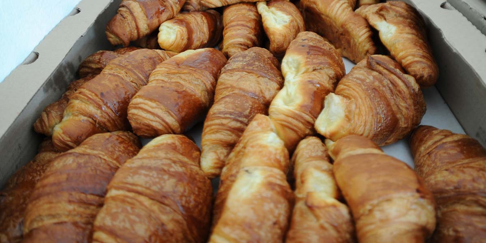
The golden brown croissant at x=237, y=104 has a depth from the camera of 41.8 centimetres.
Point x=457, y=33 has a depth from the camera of 43.6 centimetres.
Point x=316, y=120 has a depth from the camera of 40.7 centimetres.
